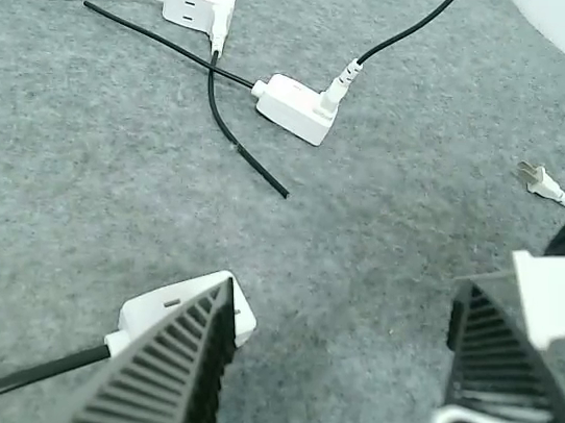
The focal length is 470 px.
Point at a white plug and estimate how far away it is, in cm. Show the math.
Position in the image: (197, 5)
Edge pixels: (163, 3), (229, 22)
Span in pixels = √((229 - 163)² + (22 - 3)²) = 69 px
Physical span ≈ 5.2 cm
Distance = focal length × physical span / span in pixels = 470 × 5.2 / 69 = 35.4 cm
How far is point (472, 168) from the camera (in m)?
0.373
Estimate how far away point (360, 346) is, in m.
0.233
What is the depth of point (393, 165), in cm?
34.0
